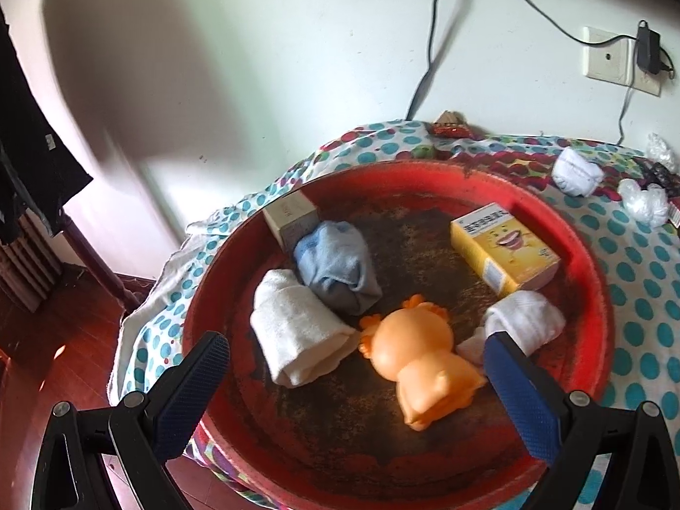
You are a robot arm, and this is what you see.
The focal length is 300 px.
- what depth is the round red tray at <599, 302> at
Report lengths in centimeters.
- 15.8 cm.
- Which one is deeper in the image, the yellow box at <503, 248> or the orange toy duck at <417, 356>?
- The yellow box.
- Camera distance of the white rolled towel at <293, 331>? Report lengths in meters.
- 0.176 m.
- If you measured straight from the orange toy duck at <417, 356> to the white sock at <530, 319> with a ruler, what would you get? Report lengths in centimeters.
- 7.3 cm.
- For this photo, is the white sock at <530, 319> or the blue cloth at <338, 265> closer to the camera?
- The white sock.
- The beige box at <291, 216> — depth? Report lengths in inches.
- 10.6 in.
